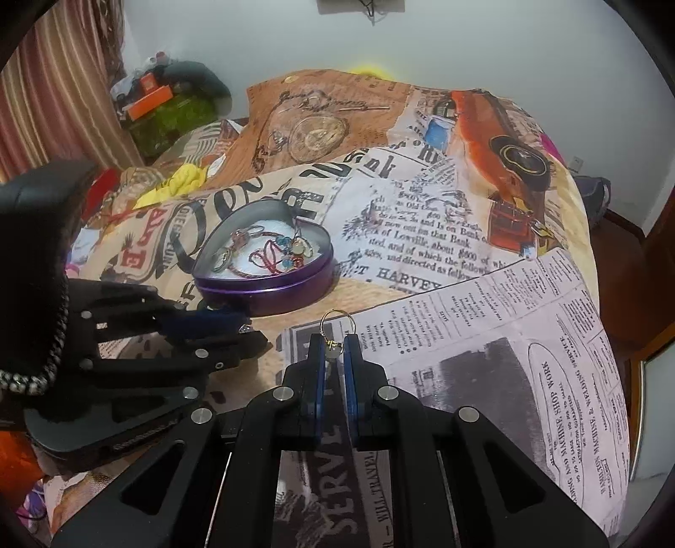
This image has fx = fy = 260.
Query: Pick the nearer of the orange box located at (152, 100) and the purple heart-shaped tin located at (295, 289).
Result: The purple heart-shaped tin is closer to the camera.
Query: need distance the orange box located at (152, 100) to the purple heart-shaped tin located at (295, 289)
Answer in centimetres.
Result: About 156.5 centimetres apart.
